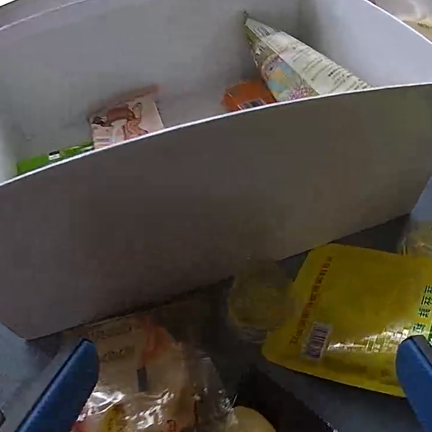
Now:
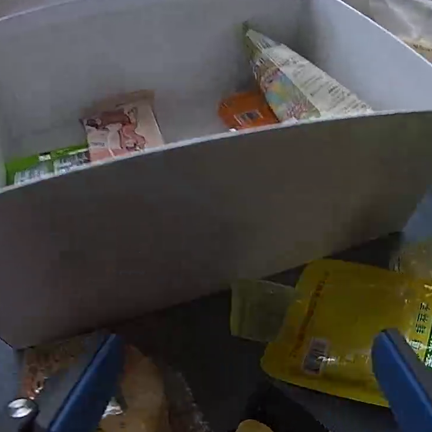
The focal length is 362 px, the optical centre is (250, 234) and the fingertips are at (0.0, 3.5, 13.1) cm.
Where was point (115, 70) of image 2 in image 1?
[118, 68]
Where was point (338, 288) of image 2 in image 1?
[341, 273]
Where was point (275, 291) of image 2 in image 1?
[277, 278]
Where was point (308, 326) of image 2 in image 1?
[310, 312]
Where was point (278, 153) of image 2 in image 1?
[276, 133]
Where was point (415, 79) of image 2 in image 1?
[415, 56]
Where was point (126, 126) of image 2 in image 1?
[130, 121]
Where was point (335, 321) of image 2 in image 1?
[337, 306]
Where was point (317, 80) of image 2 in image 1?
[316, 64]
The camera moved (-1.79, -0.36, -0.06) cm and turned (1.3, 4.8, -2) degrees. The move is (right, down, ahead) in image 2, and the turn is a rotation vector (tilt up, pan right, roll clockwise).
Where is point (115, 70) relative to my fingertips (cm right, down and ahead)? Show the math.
In image 1: (118, 68)
Lens distortion: large, but it mostly cancels out here
With the camera's turn undone = (118, 68) rotated by (-1.3, -4.8, 2) degrees = (90, 67)
Disparity in x = 90 - 115 = -25 px
Pixels from centre = 90 - 250 = -160 px
Depth = (focal length · move right - pixels from centre · move ahead) / disparity = (362 · (-1.79) - (-160) · (-0.06)) / (-25) = (-647.98 - 9.6) / (-25) = -657.58 / (-25) = 26.3 cm
Right of the camera ≈ -11.2 cm
Down from the camera ≈ -13.6 cm
From the fingertips = (right, down, depth) - fingertips = (-11.2, -13.6, 26.3) - (0.0, 3.5, 13.1) = (-11.2, -17.1, 13.2) cm
Between the fingers? no
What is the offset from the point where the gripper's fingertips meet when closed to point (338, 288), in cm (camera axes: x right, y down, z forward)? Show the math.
In image 1: (341, 273)
Lens distortion: small
With the camera's turn undone = (341, 273) rotated by (-1.3, -4.8, 2) degrees = (308, 283)
Disparity in x = 308 - 338 = -30 px
Pixels from centre = 308 - 250 = 58 px
Depth = (focal length · move right - pixels from centre · move ahead) / disparity = (362 · (-1.79) - 58 · (-0.06)) / (-30) = (-647.98 - (-3.48)) / (-30) = -644.5 / (-30) = 21.5 cm
Right of the camera ≈ 5.4 cm
Down from the camera ≈ 3.3 cm
From the fingertips = (right, down, depth) - fingertips = (5.4, 3.3, 21.5) - (0.0, 3.5, 13.1) = (5.4, -0.2, 8.4) cm
Between the fingers? no
